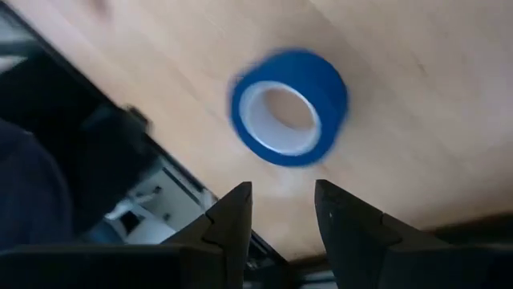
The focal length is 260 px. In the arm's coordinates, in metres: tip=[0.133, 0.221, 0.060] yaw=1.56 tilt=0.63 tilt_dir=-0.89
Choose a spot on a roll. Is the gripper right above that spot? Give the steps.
Roll: at (288, 108)
Spot straight below the gripper: (313, 142)
Error right in the picture ≈ -0.025 m
Error up in the picture ≈ -0.003 m
Picture right, in the arm's axes = (cos(yaw), sin(yaw)) = (cos(1.56), sin(1.56)) = (0.011, 1.000)
Picture up, in the arm's axes = (-sin(yaw), cos(yaw)) = (-1.000, 0.011)
Move = error right * picture right + error up * picture up = -0.025 * (0.011, 1.000) + (-0.003) * (-1.000, 0.011) = (0.003, -0.025) m
Goal = tip + move = (0.133, 0.221) + (0.003, -0.025) = (0.136, 0.196) m
Distance to move = sqrt(0.003^2 + (-0.025)^2) = 0.025 m
Lined up (within 0.02 m)? 0.025 >= 0.02, so no
